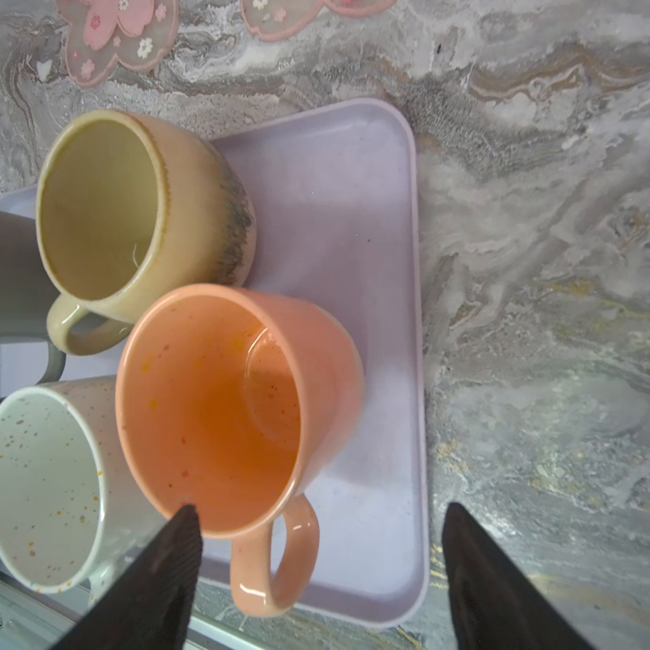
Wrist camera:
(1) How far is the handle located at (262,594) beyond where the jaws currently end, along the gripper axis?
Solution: The handle located at (262,594) lies ahead of the gripper tips, along the gripper axis, by 18 mm.
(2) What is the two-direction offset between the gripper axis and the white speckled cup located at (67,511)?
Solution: Aligning the claw with the white speckled cup located at (67,511) in the gripper's own frame takes 143 mm left and 102 mm down.
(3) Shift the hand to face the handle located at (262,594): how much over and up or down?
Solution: Lining up the fingers on the handle located at (262,594) means moving them 20 mm left and 62 mm down.
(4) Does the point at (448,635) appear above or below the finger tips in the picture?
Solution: The point at (448,635) appears below the finger tips in the picture.
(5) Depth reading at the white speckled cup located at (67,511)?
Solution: The scene depth at the white speckled cup located at (67,511) is 212 mm.
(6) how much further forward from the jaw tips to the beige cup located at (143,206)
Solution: The remaining forward travel before the fingers are even with the beige cup located at (143,206) is 167 mm.
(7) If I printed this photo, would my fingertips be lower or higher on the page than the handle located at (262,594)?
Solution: The fingertips are higher in the photo.
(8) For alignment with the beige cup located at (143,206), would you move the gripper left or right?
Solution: To line up with the beige cup located at (143,206), the gripper must shift left.
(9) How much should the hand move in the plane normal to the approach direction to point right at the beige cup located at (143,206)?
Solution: The in-plane displacement from the gripper axis to the beige cup located at (143,206) amounts to 104 mm left and 43 mm up.
